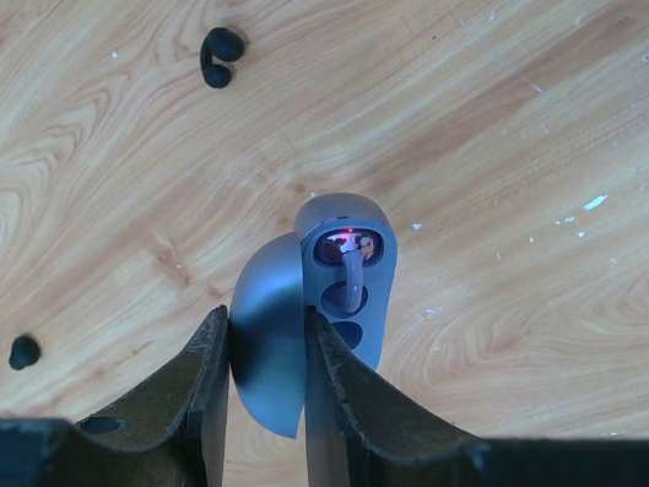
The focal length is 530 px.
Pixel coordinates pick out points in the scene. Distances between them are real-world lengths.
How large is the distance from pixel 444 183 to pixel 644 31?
87mm

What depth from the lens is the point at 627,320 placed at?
224 mm

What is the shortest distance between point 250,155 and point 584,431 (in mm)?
198

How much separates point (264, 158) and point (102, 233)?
119 mm

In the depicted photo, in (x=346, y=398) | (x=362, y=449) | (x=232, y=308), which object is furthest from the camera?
(x=232, y=308)

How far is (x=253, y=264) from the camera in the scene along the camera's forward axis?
0.130 m

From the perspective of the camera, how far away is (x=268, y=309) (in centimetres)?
12.2

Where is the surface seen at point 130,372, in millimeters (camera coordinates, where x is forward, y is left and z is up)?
(325, 124, -82)

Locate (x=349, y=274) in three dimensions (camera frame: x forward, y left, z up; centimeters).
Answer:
(14.1, -0.6, -0.8)

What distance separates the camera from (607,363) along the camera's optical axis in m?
0.230

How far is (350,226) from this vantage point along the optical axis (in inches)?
5.39

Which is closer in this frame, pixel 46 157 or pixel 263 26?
pixel 263 26

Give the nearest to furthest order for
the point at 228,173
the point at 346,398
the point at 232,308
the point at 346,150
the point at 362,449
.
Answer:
1. the point at 362,449
2. the point at 346,398
3. the point at 232,308
4. the point at 346,150
5. the point at 228,173

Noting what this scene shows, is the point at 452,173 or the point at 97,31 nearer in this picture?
the point at 452,173

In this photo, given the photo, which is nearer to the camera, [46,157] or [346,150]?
[346,150]

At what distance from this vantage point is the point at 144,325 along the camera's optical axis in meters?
0.313

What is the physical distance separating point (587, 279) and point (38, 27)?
31.2cm

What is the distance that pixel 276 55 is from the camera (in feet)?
0.819

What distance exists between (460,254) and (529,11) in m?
0.099

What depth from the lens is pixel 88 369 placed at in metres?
0.338

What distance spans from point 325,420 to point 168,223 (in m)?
0.216

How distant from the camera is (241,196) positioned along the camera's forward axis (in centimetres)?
27.2

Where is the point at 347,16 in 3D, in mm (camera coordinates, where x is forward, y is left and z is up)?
(235, -9, 99)
